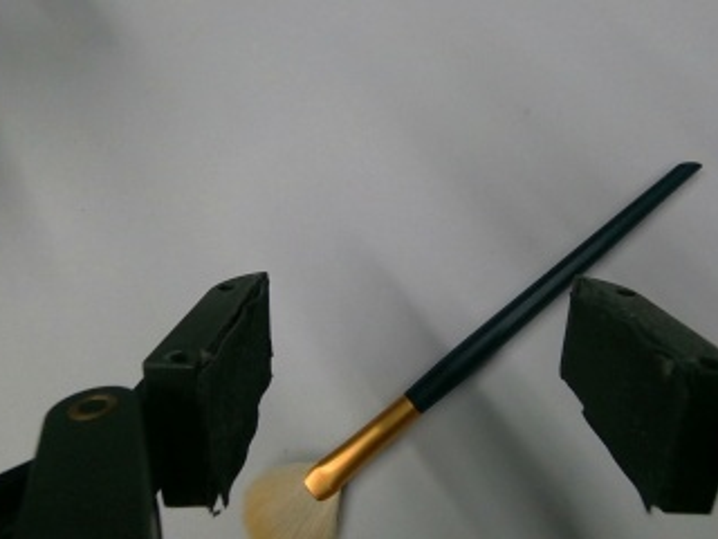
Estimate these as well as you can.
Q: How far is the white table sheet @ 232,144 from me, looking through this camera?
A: 18.4cm
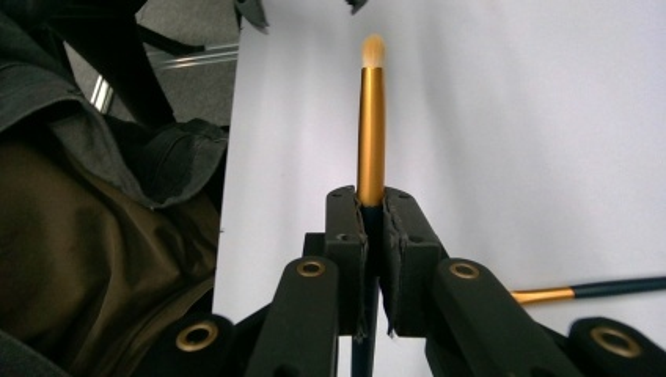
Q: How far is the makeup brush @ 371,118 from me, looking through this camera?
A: 9.1cm
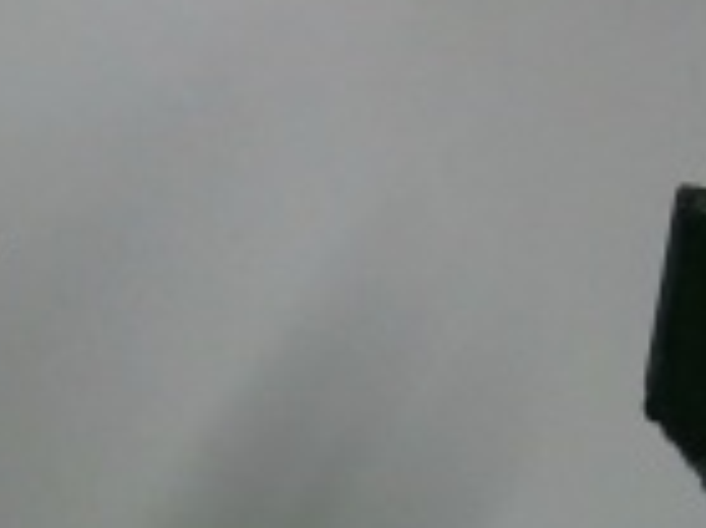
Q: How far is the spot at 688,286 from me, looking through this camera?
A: 10.0cm
